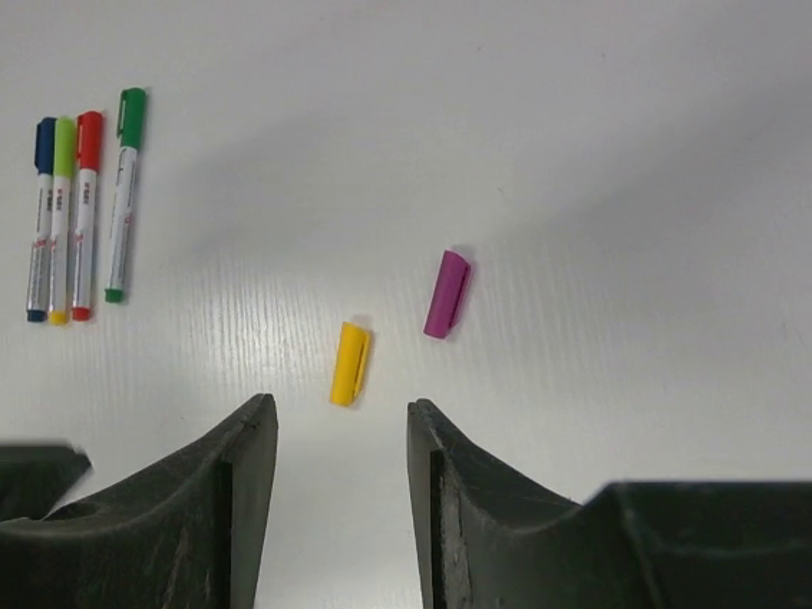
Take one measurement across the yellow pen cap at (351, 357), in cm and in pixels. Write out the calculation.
Actual span: about 4.0 cm
Endpoints: (344, 406), (357, 326)
Span in the image = sqrt((357 - 344)^2 + (406 - 326)^2) = 81 px
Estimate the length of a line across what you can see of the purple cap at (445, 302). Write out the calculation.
Actual span: about 4.1 cm
Endpoints: (437, 336), (459, 254)
Span in the image = sqrt((459 - 437)^2 + (336 - 254)^2) = 85 px
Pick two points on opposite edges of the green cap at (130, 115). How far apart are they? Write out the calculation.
Actual span: about 3.9 cm
Endpoints: (127, 146), (134, 87)
Span in the image = sqrt((134 - 127)^2 + (146 - 87)^2) = 59 px
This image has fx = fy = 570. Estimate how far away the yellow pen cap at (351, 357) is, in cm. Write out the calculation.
Depth = focal length * actual span / span in the image = 570 * 4.0 / 81 = 28.1 cm
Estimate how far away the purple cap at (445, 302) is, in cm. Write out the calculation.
Depth = focal length * actual span / span in the image = 570 * 4.1 / 85 = 27.5 cm
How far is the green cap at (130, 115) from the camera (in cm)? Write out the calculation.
Depth = focal length * actual span / span in the image = 570 * 3.9 / 59 = 37.7 cm
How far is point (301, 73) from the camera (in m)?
0.327
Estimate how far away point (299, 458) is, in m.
0.295
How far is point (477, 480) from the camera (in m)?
0.088
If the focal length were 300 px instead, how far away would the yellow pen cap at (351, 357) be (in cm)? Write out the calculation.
Depth = focal length * actual span / span in the image = 300 * 4.0 / 81 = 14.8 cm
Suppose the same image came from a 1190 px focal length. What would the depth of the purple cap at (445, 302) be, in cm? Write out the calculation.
Depth = focal length * actual span / span in the image = 1190 * 4.1 / 85 = 57.4 cm
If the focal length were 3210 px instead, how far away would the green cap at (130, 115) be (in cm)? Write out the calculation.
Depth = focal length * actual span / span in the image = 3210 * 3.9 / 59 = 212.2 cm
